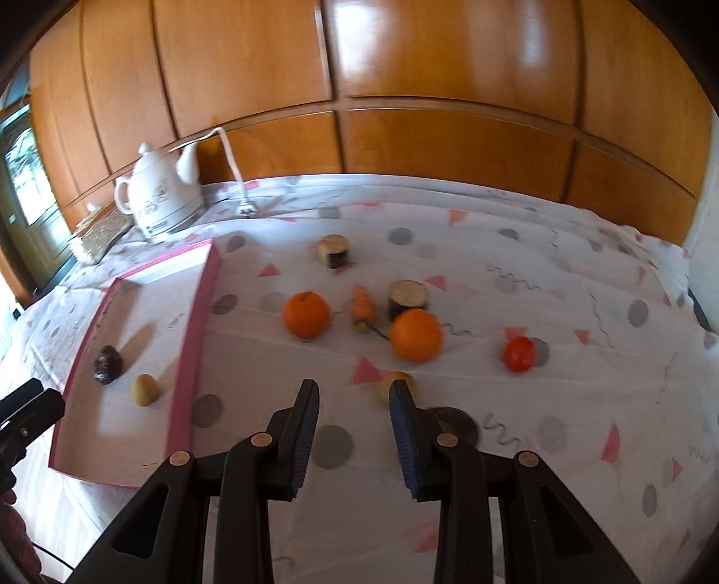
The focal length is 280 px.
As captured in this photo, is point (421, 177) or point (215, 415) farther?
point (421, 177)

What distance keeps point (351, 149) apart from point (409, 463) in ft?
1.508

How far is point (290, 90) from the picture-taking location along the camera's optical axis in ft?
1.103

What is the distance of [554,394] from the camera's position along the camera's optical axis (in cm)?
17.4

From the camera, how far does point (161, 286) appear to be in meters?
0.308

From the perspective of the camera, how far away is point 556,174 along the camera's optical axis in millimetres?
317

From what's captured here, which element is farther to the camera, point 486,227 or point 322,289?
point 486,227

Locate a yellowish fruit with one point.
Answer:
[388, 382]

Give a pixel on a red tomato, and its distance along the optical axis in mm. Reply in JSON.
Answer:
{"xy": [519, 354], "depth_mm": 186}

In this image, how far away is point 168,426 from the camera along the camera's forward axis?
0.145 meters

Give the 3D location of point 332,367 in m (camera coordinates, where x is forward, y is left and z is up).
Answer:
(0.214, 0.016, -0.042)

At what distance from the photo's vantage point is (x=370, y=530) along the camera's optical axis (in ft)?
0.417

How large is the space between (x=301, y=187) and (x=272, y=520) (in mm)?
469

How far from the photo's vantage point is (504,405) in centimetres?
17.7

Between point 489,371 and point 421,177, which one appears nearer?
point 489,371

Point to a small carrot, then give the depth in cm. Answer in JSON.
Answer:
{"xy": [362, 306], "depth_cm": 23.6}

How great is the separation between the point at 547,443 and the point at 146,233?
66.4 cm

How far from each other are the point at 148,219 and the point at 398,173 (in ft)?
1.510

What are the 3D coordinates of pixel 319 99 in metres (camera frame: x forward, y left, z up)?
(0.342, 0.053, 0.343)

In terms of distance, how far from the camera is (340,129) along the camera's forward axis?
0.382m

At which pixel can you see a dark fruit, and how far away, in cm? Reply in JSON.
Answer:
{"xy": [454, 420], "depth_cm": 15.0}
